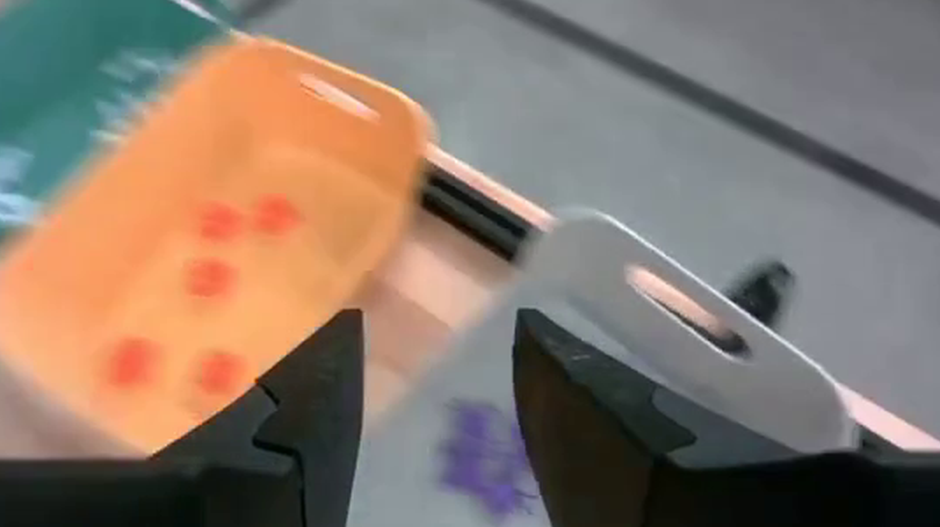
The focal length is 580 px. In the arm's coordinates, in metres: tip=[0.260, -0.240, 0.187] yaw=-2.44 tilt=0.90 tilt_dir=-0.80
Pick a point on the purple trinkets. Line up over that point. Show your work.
Purple trinkets: at (480, 454)
Where the gripper would land: (447, 494)
Error right in the picture ≈ 0.016 m
Error up in the picture ≈ 0.018 m
Picture right, in the arm's axes = (cos(yaw), sin(yaw)) = (cos(-2.44), sin(-2.44)) = (-0.764, -0.645)
Picture up, in the arm's axes = (-sin(yaw), cos(yaw)) = (0.645, -0.764)
Move = error right × picture right + error up × picture up = 0.016 × (-0.764, -0.645) + 0.018 × (0.645, -0.764) = (-0.001, -0.024) m
Goal = tip + move = (0.260, -0.240) + (-0.001, -0.024) = (0.259, -0.264) m
Length of the move = √((-0.001)² + (-0.024)²) = 0.024 m
Lined up already (within 0.02 m)? 0.024 ≥ 0.02, so no
